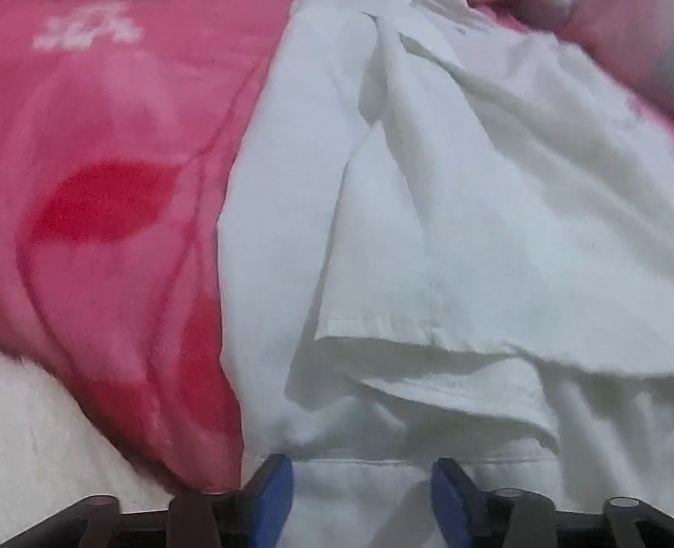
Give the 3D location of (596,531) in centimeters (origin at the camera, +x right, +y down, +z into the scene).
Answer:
(4.6, 4.4, 7.7)

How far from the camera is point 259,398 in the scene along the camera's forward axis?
15.0 cm

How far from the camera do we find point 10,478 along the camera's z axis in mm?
114

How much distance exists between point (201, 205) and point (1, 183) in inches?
2.99

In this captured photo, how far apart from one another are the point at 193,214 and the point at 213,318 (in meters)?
0.043

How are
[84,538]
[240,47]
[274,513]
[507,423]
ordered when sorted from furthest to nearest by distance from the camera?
[240,47] → [507,423] → [274,513] → [84,538]

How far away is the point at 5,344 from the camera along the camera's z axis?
14.8 cm

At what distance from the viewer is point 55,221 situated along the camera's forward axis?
0.162 metres

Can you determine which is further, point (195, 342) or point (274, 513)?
point (195, 342)

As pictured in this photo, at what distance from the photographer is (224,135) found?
22.9 centimetres

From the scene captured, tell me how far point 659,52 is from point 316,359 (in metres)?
0.781

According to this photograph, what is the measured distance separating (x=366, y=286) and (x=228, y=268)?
45 mm

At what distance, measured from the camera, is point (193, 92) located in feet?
0.814

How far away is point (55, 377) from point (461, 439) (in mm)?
131

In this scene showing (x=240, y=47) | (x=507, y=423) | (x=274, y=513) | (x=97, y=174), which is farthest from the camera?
(x=240, y=47)

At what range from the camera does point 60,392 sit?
14.8 cm

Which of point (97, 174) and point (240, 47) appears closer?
point (97, 174)

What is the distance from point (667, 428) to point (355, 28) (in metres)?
0.316

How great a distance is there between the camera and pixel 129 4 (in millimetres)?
336

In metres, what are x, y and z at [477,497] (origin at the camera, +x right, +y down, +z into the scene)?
(0.029, 0.045, 0.098)

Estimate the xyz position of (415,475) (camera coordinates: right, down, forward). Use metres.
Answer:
(0.023, 0.059, 0.146)

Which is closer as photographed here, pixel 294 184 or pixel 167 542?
pixel 167 542

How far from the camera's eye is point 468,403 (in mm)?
154
